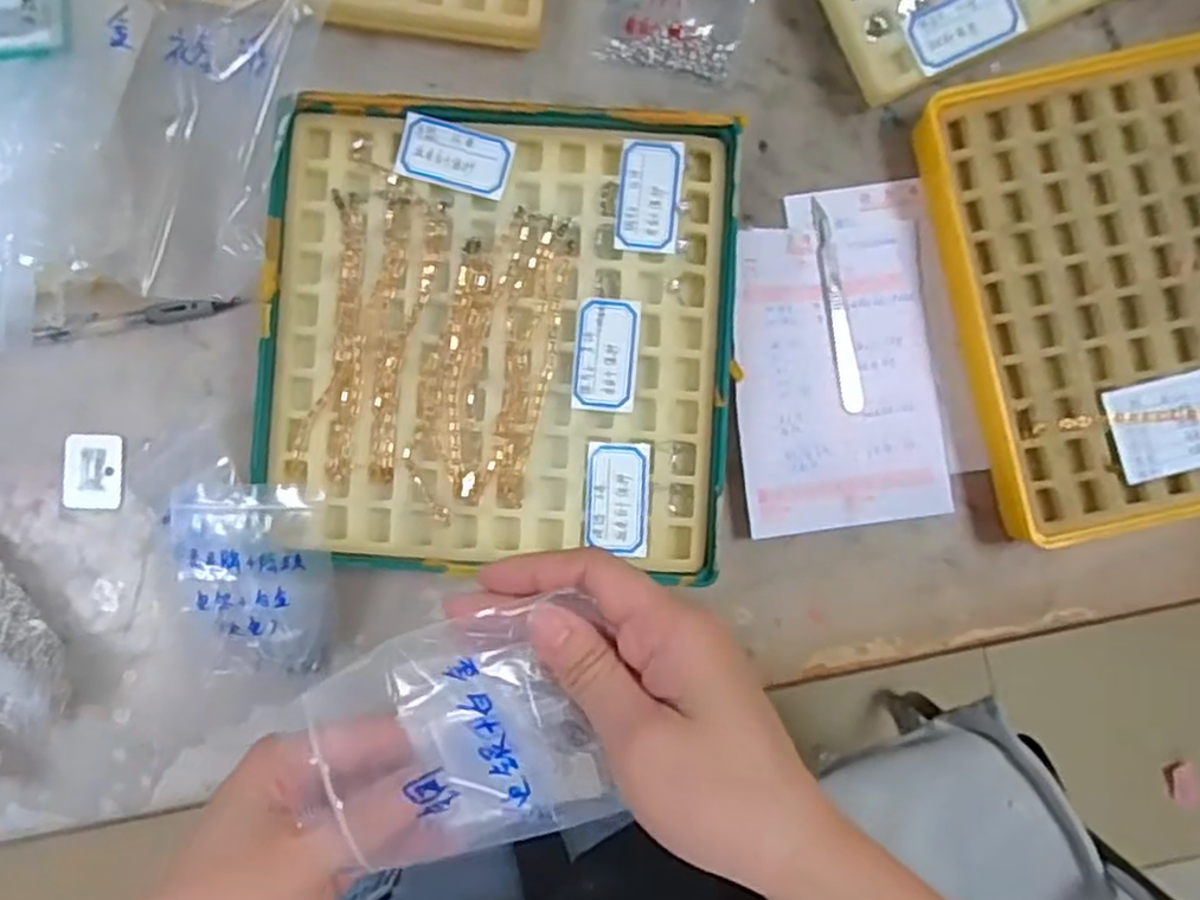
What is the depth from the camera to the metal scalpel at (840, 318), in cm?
50.2
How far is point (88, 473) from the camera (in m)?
0.497
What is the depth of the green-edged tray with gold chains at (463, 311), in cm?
48.2
